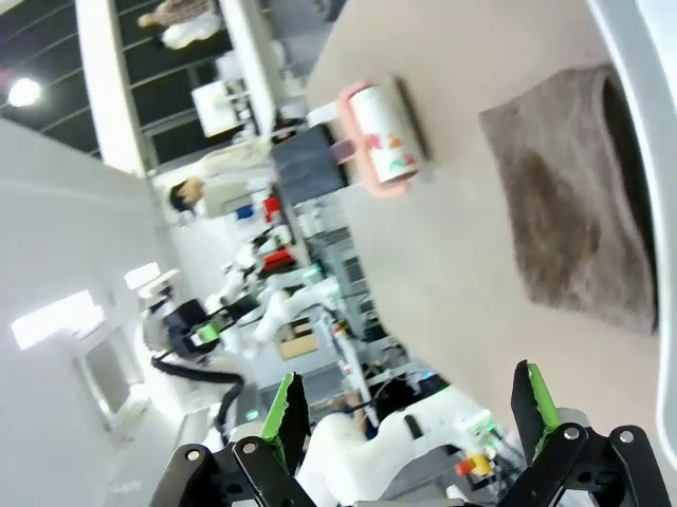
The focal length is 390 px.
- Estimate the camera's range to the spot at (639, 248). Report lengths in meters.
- roughly 0.175 meters
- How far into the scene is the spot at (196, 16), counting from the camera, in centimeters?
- roughly 402.8 centimeters
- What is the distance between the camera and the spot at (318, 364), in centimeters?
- roughly 551.4 centimeters
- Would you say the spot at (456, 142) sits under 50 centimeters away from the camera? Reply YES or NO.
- YES
